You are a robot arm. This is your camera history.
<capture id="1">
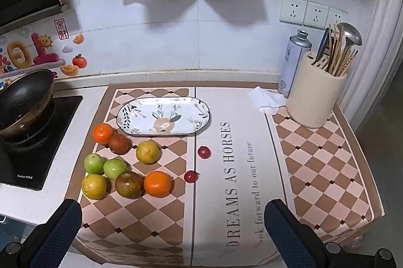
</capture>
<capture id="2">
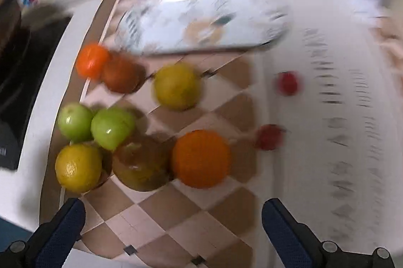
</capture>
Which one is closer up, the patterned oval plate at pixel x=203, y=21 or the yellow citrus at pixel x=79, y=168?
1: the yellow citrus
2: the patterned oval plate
1
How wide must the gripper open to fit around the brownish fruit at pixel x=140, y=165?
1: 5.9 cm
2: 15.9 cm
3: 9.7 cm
1
